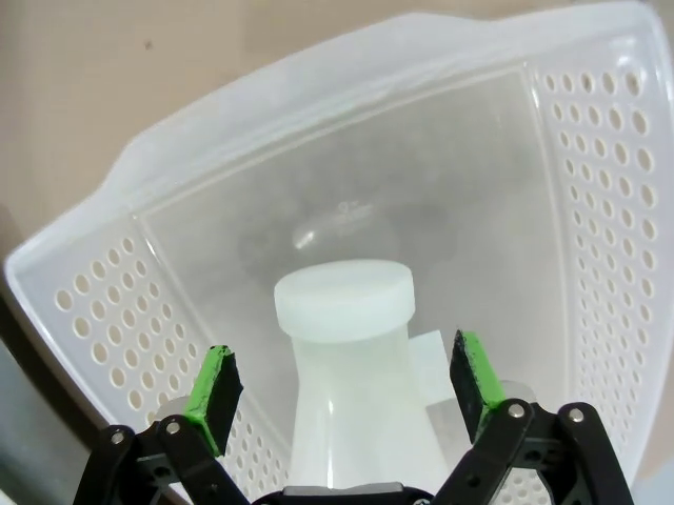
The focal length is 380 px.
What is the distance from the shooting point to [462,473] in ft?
0.23

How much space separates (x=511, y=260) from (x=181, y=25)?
0.587ft

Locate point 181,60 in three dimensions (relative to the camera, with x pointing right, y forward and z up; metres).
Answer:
(-0.064, 0.132, 0.082)

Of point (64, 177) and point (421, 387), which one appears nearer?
point (64, 177)

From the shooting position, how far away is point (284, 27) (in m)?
0.13

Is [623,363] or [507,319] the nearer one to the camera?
[623,363]

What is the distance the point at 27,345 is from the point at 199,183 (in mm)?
177

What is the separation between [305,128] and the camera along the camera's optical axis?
0.475 feet

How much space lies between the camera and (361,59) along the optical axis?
0.07m

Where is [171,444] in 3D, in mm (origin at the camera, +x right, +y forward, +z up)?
(-43, 84, -47)

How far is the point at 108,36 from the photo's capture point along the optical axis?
12.5 centimetres

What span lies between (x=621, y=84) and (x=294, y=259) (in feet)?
0.47

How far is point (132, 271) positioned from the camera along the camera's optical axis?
0.15m

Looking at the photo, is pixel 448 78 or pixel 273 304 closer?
pixel 448 78

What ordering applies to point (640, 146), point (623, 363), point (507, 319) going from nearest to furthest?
point (640, 146), point (623, 363), point (507, 319)

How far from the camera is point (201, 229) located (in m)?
0.16

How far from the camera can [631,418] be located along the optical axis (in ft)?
0.43

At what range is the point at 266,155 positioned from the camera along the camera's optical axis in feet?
0.49

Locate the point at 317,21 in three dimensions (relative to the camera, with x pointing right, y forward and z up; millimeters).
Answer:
(-8, 127, 92)

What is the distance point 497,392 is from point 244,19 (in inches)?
6.23

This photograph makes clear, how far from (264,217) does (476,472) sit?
0.416 ft

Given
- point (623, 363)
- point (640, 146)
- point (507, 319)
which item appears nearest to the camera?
point (640, 146)

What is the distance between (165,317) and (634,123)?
0.20 m
